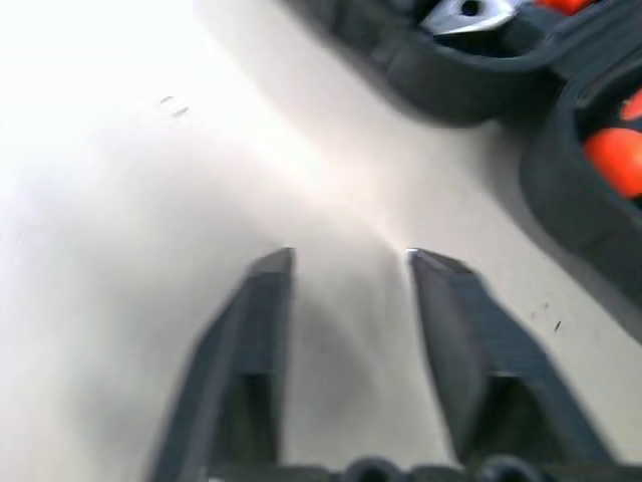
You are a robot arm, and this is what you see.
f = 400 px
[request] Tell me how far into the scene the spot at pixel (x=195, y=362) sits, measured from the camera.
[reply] 6.8 centimetres.
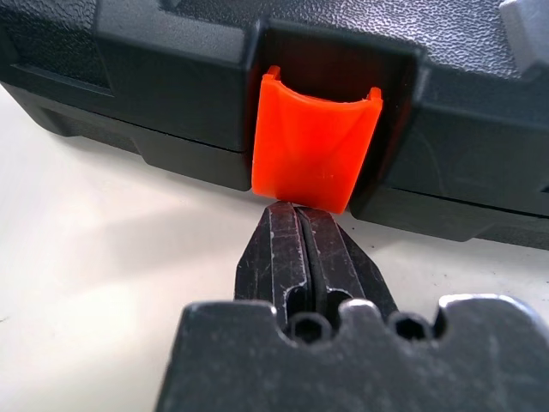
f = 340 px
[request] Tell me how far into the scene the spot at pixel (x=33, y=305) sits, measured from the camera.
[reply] 10.5 centimetres.
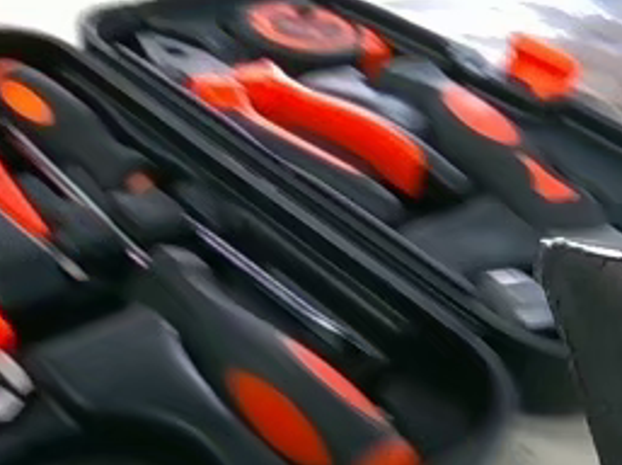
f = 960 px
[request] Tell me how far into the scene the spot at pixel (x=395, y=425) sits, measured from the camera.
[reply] 24.0 centimetres.
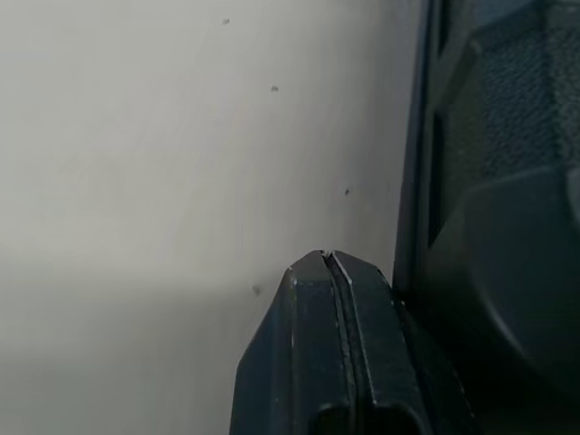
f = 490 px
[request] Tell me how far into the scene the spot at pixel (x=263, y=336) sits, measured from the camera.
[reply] 7.1 centimetres.
